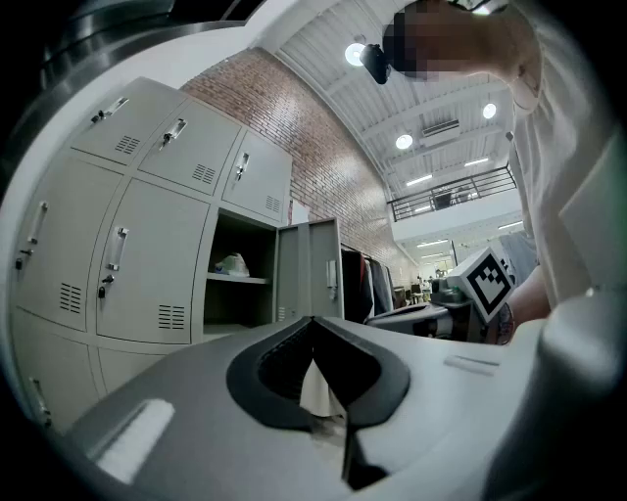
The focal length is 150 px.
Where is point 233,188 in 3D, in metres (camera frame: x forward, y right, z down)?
(0.482, -0.293, -0.222)

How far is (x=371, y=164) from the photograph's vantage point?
4.70m

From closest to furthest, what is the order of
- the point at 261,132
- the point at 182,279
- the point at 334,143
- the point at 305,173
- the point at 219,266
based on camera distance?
the point at 182,279 → the point at 219,266 → the point at 261,132 → the point at 305,173 → the point at 334,143

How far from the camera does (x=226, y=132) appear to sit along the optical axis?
47.4cm

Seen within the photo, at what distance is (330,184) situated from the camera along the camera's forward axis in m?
1.95

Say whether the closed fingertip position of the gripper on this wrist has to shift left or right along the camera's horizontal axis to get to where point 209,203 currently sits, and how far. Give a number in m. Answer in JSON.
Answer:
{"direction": "left", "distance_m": 0.344}

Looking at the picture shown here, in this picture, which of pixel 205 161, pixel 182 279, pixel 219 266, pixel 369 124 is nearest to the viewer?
pixel 182 279

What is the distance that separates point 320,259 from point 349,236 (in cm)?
165.2

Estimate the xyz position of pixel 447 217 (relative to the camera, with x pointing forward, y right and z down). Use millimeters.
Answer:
(3371, 3858, -898)

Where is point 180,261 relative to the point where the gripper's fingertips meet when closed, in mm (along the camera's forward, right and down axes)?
(210, -367, -18)

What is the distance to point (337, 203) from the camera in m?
2.00

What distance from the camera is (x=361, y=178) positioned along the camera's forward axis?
3218 mm

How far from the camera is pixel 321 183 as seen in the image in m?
1.77

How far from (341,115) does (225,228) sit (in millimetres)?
4468

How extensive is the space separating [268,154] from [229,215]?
0.40 meters

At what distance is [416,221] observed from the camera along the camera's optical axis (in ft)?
12.94

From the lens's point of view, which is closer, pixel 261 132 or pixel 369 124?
pixel 261 132

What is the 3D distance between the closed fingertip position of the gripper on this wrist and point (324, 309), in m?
0.38

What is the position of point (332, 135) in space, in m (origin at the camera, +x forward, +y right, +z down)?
(2.487, 0.374, -2.240)

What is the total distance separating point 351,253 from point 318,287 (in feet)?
2.38

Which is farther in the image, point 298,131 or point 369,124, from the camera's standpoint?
point 369,124

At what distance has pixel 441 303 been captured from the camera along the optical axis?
5.89 inches

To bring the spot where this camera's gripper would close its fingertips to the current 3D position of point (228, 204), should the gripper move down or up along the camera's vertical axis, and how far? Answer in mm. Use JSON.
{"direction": "up", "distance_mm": 205}

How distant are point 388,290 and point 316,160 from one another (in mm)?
1828

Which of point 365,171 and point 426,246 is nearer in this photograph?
point 365,171

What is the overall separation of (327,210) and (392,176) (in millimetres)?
4873

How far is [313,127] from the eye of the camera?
1965 mm
